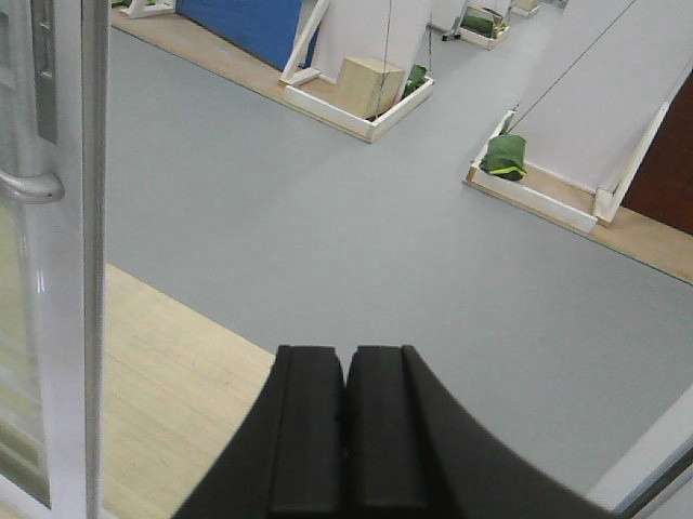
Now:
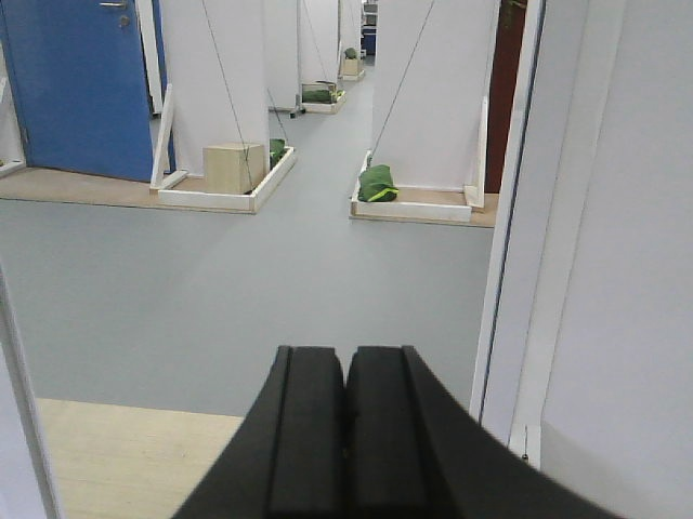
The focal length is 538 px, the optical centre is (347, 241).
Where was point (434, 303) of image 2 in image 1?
[517, 314]
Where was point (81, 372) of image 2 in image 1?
[163, 256]
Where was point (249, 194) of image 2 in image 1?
[372, 120]
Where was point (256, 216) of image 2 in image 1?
[370, 146]
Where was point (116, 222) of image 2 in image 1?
[238, 104]
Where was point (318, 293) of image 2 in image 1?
[404, 258]
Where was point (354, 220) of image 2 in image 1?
[467, 186]
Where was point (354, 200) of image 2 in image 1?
[475, 166]
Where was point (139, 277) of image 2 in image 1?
[241, 174]
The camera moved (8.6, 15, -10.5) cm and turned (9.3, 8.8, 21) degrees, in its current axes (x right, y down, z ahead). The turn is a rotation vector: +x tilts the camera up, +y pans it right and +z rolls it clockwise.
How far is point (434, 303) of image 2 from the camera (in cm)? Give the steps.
In image 1: (517, 314)
Lens distortion: small
Corrected for the turn = (517, 314) rotated by (-9.3, -8.8, -21) degrees = (465, 348)
Parallax in y = 348 - 303 = 45 px
Pixels from centre = 348 - 241 = 107 px
Depth = (focal length · move down - pixels from centre · move ahead) / parallax = (538 · 15 - 107 · (-10.5)) / 45 = (8070 - (-1123.5)) / 45 = 9193.5 / 45 = 204.3 cm
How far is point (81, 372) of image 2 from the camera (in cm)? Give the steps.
In image 1: (163, 256)
Lens distortion: small
Corrected for the turn = (163, 256) rotated by (-9.3, -8.8, -21) degrees = (96, 435)
Parallax in y = 435 - 372 = 63 px
Pixels from centre = 435 - 241 = 194 px
Depth = (focal length · move down - pixels from centre · move ahead) / parallax = (538 · 15 - 194 · (-10.5)) / 63 = (8070 - (-2037)) / 63 = 10107 / 63 = 160.4 cm
